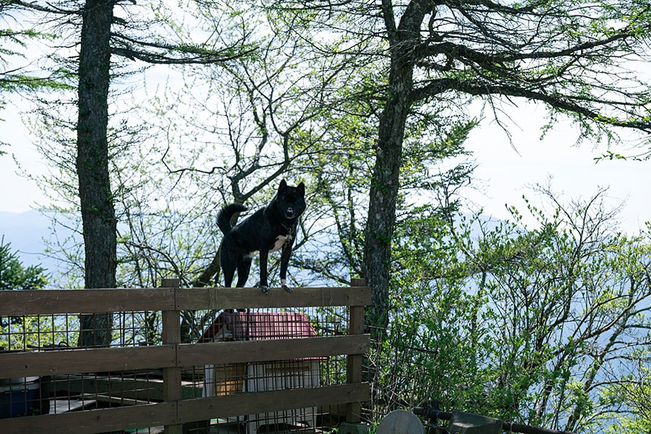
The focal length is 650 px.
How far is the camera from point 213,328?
6.72 metres

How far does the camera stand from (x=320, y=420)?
7.45 m

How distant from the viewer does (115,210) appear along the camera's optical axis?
499 inches

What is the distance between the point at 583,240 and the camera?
8.84m

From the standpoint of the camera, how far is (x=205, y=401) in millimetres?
6051

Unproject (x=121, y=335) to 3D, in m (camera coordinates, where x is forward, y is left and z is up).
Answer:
(5.64, 1.76, -1.03)

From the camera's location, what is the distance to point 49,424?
529cm

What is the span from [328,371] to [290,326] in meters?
0.67

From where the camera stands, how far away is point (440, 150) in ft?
50.5

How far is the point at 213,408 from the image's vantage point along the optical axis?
6.09 meters

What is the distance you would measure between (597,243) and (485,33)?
323cm

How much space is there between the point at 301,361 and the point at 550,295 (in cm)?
320

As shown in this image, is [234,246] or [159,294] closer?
[159,294]

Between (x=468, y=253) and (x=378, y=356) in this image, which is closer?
(x=378, y=356)

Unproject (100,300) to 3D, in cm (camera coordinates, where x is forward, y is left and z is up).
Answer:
(548, 189, -70)

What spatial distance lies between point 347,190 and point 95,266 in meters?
6.32

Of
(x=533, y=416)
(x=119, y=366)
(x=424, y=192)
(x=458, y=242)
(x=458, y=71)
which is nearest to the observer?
(x=119, y=366)

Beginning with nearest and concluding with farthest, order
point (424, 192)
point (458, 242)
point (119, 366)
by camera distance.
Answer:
point (119, 366) → point (458, 242) → point (424, 192)

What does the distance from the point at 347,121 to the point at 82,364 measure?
9.86 meters

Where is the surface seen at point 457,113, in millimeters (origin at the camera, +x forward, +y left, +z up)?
(13453, -2717, 2137)

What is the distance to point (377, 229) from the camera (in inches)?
404

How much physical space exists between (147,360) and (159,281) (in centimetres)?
889
